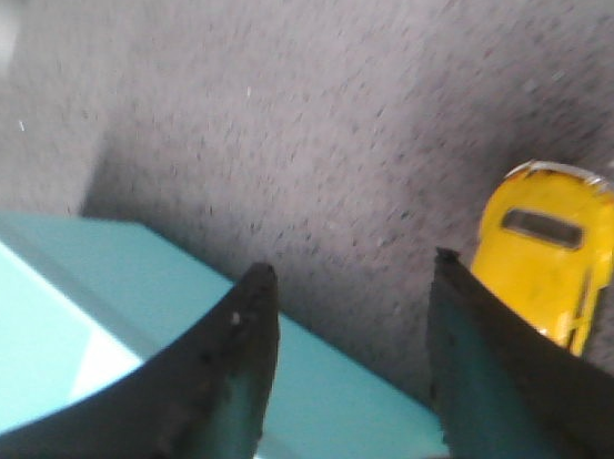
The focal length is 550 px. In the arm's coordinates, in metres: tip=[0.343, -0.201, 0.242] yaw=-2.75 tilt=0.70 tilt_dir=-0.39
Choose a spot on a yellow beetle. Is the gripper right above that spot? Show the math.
Yellow beetle: pixel (553, 217)
Spot straight below the gripper: (493, 287)
Offset right in the picture ~ 0.029 m
Offset up in the picture ~ 0.027 m
Picture right, in the arm's axes = (cos(yaw), sin(yaw)) = (cos(-2.75), sin(-2.75)) = (-0.924, -0.382)
Picture up, in the arm's axes = (-sin(yaw), cos(yaw)) = (0.382, -0.924)
Move = offset right * picture right + offset up * picture up = 0.029 * (-0.924, -0.382) + 0.027 * (0.382, -0.924) = (-0.016, -0.036) m
Goal = tip + move = (0.343, -0.201) + (-0.016, -0.036) = (0.327, -0.237) m
Length of the move = sqrt((-0.016)**2 + (-0.036)**2) = 0.039 m
Lined up (within 0.02 m)? 0.039 >= 0.02, so no
